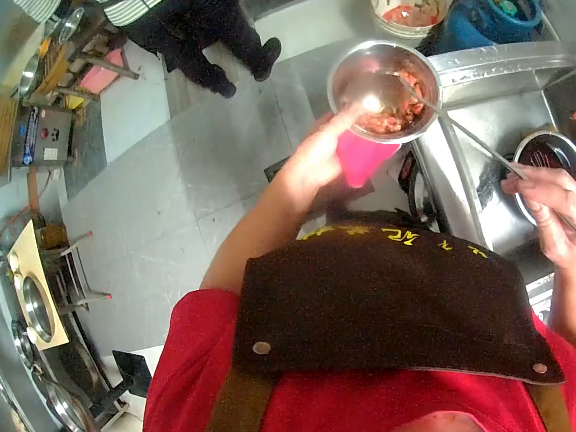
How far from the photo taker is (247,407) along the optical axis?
14.3 centimetres

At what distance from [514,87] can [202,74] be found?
1.390m

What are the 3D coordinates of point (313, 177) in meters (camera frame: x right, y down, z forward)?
(0.033, -0.050, 0.382)

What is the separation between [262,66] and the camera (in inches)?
51.74

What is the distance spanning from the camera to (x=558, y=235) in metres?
0.176

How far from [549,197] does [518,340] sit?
121 millimetres

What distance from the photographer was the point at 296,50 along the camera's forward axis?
4.185ft

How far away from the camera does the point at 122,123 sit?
1541 millimetres

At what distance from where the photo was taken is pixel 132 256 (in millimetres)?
1584

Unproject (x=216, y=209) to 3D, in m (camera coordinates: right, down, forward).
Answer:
(-0.361, -0.035, 1.452)

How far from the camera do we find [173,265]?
155.7cm

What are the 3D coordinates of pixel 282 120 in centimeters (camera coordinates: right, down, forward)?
(-4.2, -44.3, 131.6)

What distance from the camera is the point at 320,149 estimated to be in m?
0.368

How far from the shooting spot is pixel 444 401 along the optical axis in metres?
0.127
